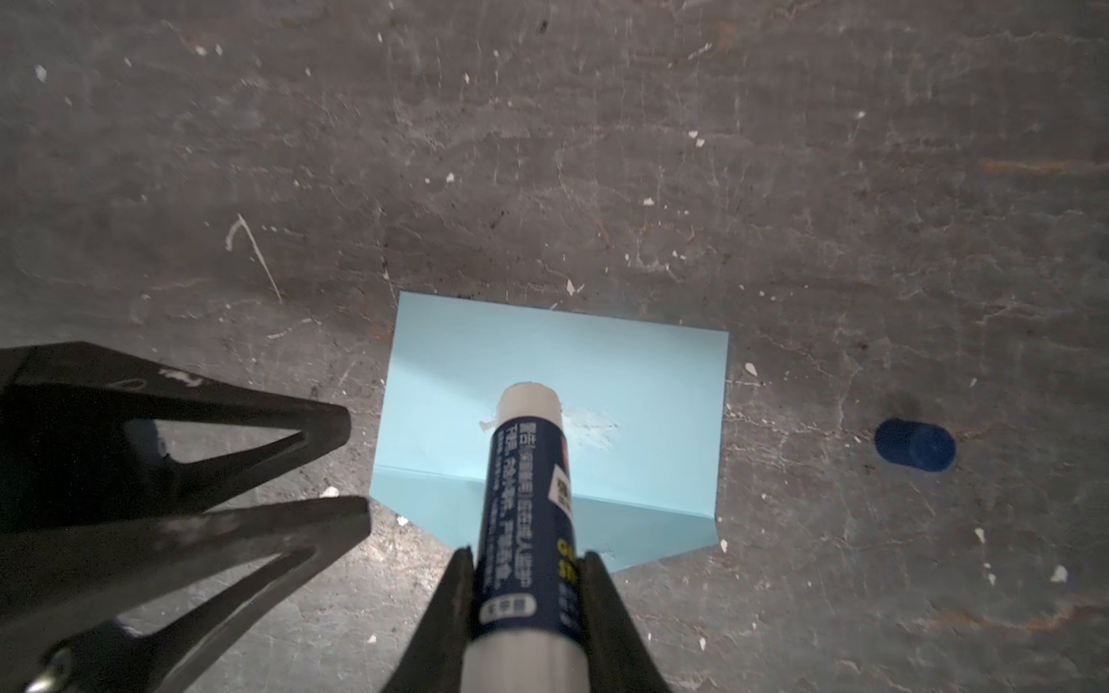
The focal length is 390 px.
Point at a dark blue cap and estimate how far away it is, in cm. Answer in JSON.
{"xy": [910, 443], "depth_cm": 21.9}
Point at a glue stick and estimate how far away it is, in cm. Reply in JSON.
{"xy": [525, 653], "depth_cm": 6.2}
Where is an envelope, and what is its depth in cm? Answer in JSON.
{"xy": [633, 376], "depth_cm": 25.2}
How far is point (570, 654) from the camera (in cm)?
6.3
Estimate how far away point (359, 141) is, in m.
0.278
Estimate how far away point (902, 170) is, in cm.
25.5
